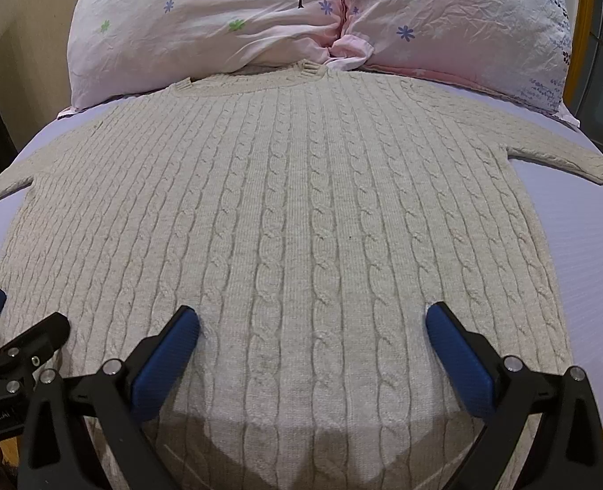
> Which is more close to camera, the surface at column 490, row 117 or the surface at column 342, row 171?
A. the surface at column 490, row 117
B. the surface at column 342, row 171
B.
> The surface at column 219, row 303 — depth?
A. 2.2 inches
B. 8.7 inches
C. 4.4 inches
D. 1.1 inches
C.
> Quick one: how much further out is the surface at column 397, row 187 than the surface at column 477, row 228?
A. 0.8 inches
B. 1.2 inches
A.
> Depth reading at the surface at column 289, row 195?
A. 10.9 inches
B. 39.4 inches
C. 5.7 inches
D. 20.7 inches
C.
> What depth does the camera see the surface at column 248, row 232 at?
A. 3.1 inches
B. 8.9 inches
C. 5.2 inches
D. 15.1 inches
C.
